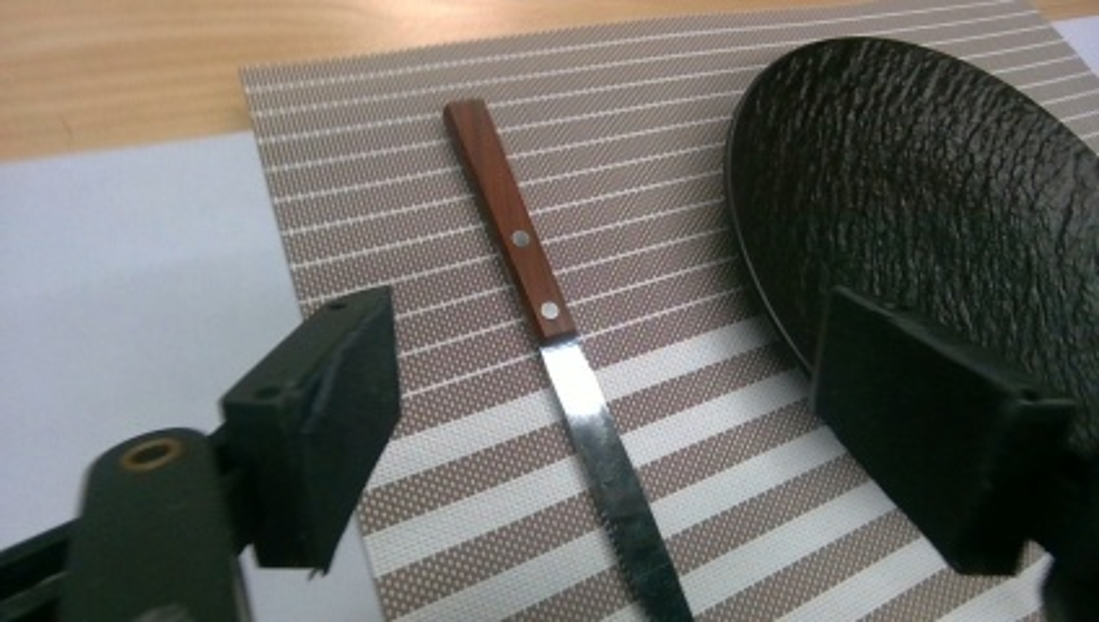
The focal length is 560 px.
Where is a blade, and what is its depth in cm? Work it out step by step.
Pixel: (597, 444)
Opposite edges: (594, 492), (637, 475)
Span in pixels = √((637 - 594)² + (492 - 475)²) = 46 px
Actual span ≈ 1.5 cm
Distance = focal length × actual span / span in pixels = 560 × 1.5 / 46 = 18.3 cm
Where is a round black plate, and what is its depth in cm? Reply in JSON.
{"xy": [913, 185], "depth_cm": 24.3}
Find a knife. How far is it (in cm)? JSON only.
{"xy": [631, 527], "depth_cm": 17.0}
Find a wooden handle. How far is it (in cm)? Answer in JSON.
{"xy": [467, 117], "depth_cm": 20.6}
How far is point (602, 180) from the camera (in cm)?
22.1
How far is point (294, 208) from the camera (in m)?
0.188
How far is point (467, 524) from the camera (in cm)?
16.2
